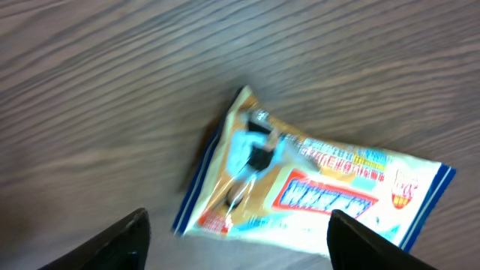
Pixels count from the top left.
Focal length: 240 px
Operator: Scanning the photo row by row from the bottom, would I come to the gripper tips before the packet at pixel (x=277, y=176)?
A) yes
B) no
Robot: A) yes
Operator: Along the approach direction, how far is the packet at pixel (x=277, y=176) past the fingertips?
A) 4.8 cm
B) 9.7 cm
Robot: B) 9.7 cm
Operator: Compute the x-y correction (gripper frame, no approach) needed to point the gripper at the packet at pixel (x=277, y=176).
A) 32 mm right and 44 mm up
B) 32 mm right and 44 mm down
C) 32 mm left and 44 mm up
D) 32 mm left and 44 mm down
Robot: B) 32 mm right and 44 mm down
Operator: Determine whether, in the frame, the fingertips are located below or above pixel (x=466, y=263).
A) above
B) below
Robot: A) above
